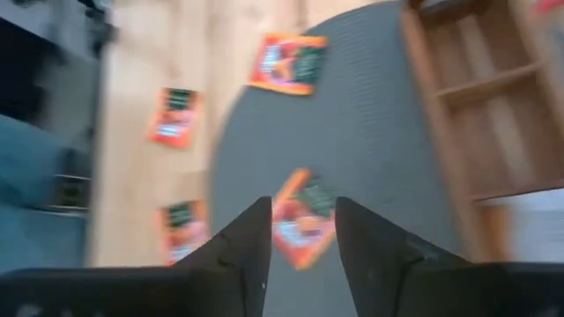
What's the z-distance of the sachet located at (304, 220) from the camera in metres? Just the number.

0.274

How far does point (481, 203) lie from the point of view of this shot in metres? Just the number.

0.191

What is the distance between the camera and point (226, 136) in metres? Just the number.

0.334

How far from the camera would you say point (134, 68) is in metres? Just the number.

0.424

Between point (324, 81) and point (194, 114), which is nearer the lens?

point (324, 81)

Of point (124, 58) and point (371, 182), which is a longer way from the camera?

point (124, 58)

